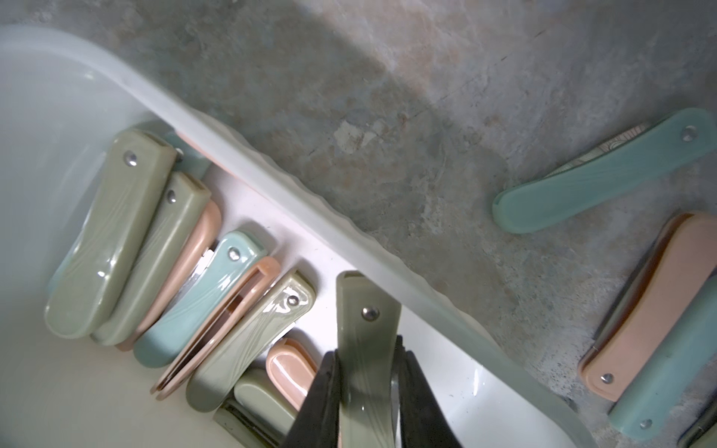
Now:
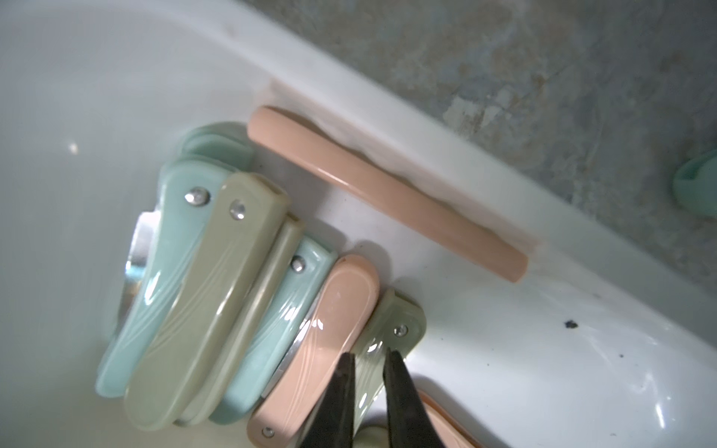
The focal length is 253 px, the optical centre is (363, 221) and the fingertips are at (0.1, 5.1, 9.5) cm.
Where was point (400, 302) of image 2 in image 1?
[296, 278]
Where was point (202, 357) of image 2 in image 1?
[111, 282]
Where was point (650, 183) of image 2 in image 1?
[478, 204]
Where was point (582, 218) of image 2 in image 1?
[431, 224]
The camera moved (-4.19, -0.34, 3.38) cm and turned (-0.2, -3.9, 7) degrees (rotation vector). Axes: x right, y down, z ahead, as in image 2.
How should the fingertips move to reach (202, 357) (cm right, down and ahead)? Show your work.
Same point in image 1: (111, 282)
Lens distortion: small, but non-square pixels can throw off triangulation
Depth by eye ≈ 9.3 cm
Right of the camera ≈ -6.0 cm
Down from the camera ≈ 4.7 cm
Offset = (right, down, depth) - fingertips = (-6.0, 4.7, 9.3) - (0.1, 5.1, 9.5) = (-6.1, -0.4, -0.2) cm
Between the fingers? no
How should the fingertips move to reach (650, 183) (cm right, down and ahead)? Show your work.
Same point in image 1: (478, 204)
Lens distortion: small
Without the rotation = (478, 204) rotated by (0.2, 3.9, -7) degrees = (496, 187)
Parallax in x = 496 - 650 = -154 px
Pixels from centre = 496 - 363 = 133 px
Depth = (focal length × move right - pixels from centre × move ahead) / parallax = (253 × (-4.19) - 133 × 3.38) / (-154) = (-1060.07 - 449.54) / (-154) = -1509.61 / (-154) = 9.8 cm
Right of the camera = (x - centre x) × depth / focal length = (650 - 363) × 9.8 / 253 = 11.1 cm
Down from the camera = (y - centre y) × depth / focal length = (183 - 221) × 9.8 / 253 = -1.5 cm
Offset = (right, down, depth) - fingertips = (11.1, -1.5, 9.8) - (0.1, 5.1, 9.5) = (11.0, -6.6, 0.3) cm
Between the fingers? no
